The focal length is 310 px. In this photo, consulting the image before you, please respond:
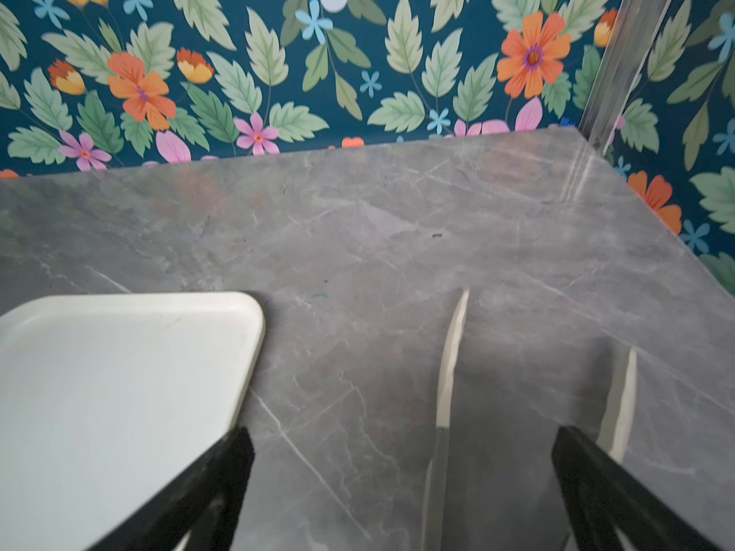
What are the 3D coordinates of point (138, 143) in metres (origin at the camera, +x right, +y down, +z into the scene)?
(-0.315, -0.173, 0.465)

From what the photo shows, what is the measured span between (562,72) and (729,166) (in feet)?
0.692

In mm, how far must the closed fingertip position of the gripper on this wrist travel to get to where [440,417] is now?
104

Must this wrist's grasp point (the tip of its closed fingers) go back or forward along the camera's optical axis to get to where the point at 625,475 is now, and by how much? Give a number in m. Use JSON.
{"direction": "back", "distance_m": 0.026}

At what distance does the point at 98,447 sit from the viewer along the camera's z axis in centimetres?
21.0

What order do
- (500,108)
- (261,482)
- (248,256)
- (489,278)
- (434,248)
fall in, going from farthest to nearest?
(500,108) → (248,256) → (434,248) → (489,278) → (261,482)

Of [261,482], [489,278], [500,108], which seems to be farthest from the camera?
[500,108]

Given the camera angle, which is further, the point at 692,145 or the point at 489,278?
the point at 692,145

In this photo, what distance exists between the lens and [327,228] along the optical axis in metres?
0.315

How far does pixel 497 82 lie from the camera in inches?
14.96

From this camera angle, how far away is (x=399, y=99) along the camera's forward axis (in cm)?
40.3

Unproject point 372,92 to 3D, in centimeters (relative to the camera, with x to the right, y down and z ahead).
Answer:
(0.9, -22.4, 39.9)

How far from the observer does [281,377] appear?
22.2 centimetres

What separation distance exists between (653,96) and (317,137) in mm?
419

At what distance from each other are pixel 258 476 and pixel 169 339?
12.6 cm

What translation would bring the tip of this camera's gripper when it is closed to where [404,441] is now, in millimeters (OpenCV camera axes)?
(13, 44, 89)

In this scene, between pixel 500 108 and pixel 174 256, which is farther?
pixel 500 108

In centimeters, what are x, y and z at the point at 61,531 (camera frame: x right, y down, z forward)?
(-15.9, 12.5, 18.6)

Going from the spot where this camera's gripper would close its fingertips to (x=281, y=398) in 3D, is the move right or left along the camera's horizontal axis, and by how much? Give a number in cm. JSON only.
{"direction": "left", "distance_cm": 6.4}

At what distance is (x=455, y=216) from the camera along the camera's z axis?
30.0 cm

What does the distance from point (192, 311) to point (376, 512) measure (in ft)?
0.651

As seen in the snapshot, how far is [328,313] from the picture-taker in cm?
25.0

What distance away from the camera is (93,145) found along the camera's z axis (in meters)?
0.469

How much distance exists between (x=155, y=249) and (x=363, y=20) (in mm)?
321

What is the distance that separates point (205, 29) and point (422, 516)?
1.575 feet

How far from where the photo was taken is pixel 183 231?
1.131ft

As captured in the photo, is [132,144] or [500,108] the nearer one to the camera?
[500,108]
